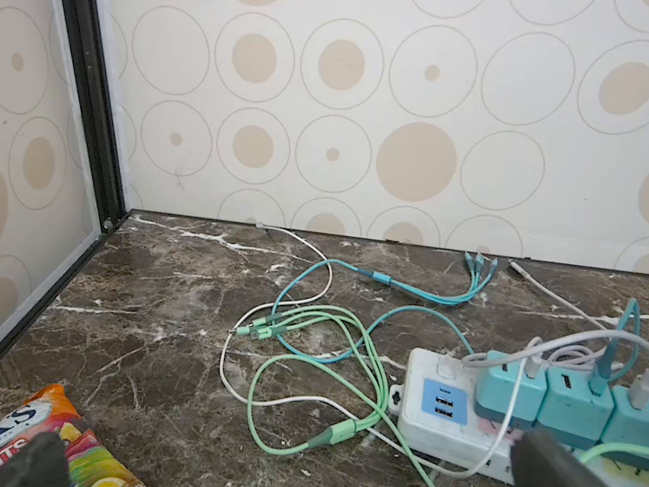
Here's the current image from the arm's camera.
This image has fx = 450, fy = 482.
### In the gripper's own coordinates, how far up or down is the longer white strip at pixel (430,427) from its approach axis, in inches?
Move the gripper 8.1 in down.

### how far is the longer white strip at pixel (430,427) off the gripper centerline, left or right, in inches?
Around 4.3 in to the right.

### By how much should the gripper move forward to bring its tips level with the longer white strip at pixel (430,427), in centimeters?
Approx. 17.0 cm.

